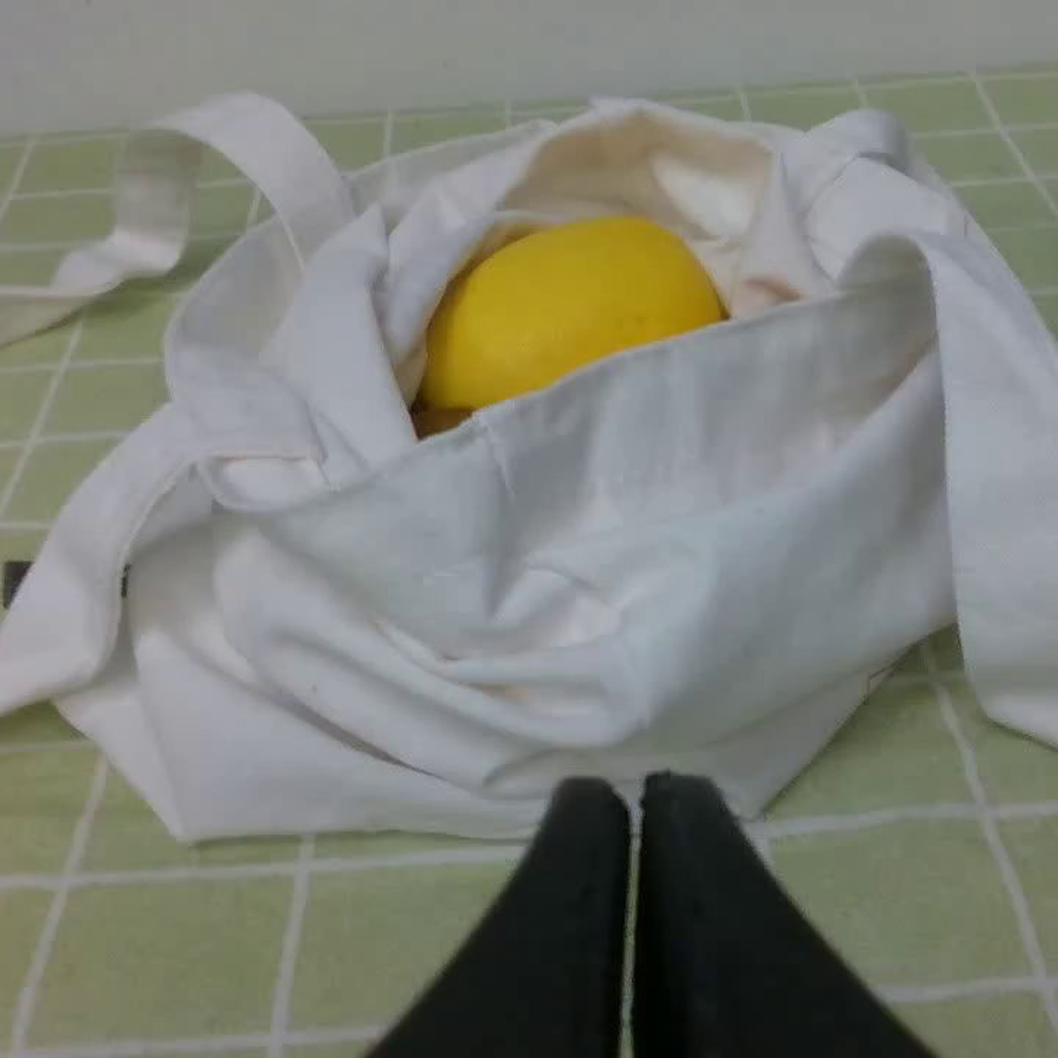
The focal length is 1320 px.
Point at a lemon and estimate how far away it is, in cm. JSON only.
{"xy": [589, 288], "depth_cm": 32.9}
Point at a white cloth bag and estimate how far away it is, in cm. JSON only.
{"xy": [609, 585], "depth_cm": 23.9}
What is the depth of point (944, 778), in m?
0.289
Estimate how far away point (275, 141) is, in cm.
35.8
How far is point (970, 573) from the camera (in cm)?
26.2
